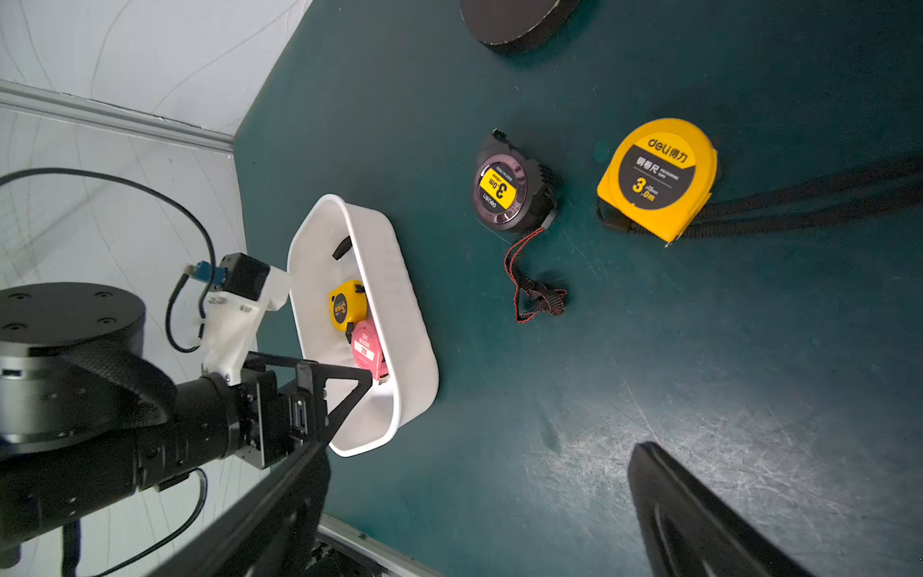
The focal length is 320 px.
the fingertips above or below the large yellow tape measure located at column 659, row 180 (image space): below
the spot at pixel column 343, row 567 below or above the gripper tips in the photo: below
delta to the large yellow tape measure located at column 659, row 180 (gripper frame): 10.9 cm right, then 5.3 cm up, then 13.1 cm forward
